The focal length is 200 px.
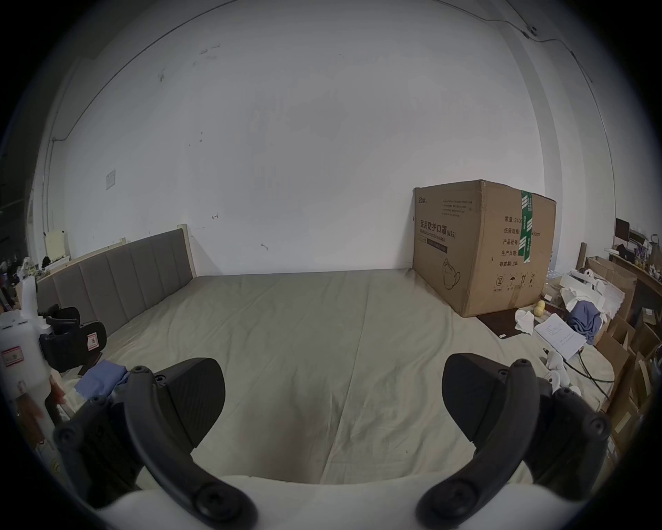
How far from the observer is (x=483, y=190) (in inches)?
18.69

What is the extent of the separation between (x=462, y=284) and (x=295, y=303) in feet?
2.192

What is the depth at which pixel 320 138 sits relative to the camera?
97.0 centimetres

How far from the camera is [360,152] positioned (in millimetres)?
994

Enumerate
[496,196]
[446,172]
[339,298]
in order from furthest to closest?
[446,172] → [339,298] → [496,196]

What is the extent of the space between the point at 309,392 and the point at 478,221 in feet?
2.282

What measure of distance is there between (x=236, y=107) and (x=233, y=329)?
128.7cm

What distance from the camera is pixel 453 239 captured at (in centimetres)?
68.9

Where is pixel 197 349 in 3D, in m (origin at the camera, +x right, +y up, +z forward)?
(-0.424, -0.265, 0.495)

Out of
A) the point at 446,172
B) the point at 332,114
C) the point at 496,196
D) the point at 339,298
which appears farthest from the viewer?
the point at 446,172

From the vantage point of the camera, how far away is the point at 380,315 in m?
0.685

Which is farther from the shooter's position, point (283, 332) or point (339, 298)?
point (339, 298)

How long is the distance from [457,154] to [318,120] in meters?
0.894

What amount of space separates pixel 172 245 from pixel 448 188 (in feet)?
4.983

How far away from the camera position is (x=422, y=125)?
915mm

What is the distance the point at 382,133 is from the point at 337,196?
1.553 feet

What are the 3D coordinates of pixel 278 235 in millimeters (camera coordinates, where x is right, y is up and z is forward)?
(-317, 181, 1147)

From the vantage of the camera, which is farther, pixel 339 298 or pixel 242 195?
pixel 242 195

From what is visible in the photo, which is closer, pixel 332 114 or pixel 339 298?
pixel 339 298

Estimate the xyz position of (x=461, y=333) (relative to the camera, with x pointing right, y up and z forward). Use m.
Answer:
(0.424, -0.222, 0.523)

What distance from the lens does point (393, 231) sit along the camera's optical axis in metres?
1.136

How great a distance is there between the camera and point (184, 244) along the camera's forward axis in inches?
43.22

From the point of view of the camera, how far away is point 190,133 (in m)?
0.917
